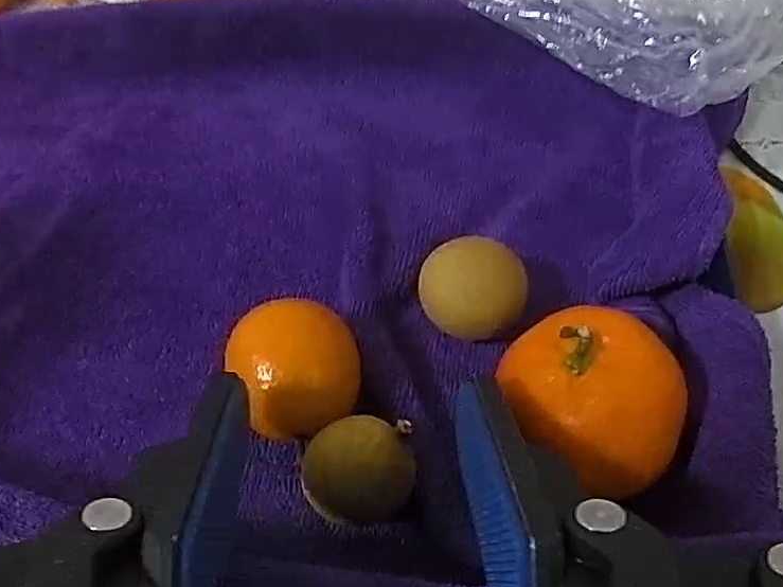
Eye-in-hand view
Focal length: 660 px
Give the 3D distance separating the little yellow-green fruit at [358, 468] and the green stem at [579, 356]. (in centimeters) Somewhere around 4.8 centimeters.
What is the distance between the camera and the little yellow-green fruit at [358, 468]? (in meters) Roughly 0.123 meters.
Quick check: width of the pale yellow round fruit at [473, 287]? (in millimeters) That'd be about 27 millimeters.
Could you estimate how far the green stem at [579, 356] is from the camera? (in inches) The camera is 4.6 inches from the green stem at [579, 356].
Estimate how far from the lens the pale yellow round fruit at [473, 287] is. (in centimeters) Close to 15.1 centimeters.
